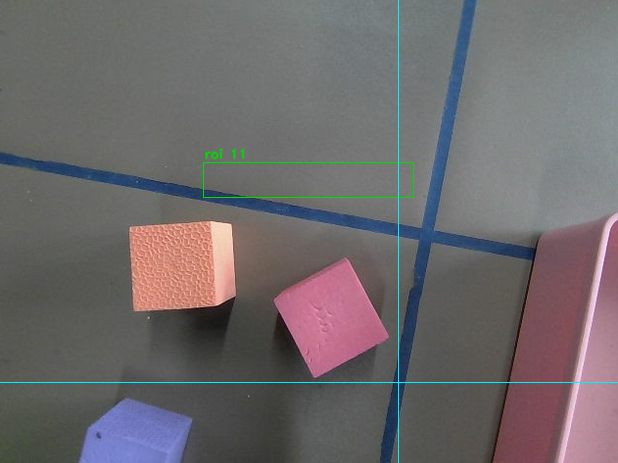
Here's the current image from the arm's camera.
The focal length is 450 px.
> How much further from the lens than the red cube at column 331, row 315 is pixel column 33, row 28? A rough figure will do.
Around 3 inches, I think.
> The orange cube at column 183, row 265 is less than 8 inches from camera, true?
No
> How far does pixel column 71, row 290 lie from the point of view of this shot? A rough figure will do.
15 inches.
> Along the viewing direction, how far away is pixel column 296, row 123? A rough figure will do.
Close to 15 inches.
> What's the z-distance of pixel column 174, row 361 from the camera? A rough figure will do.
Around 15 inches.
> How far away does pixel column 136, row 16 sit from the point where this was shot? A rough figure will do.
Pixel column 136, row 16 sits about 15 inches away.
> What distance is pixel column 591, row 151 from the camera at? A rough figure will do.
The camera is 14 inches from pixel column 591, row 151.
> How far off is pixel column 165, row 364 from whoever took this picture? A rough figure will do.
Somewhere near 15 inches.
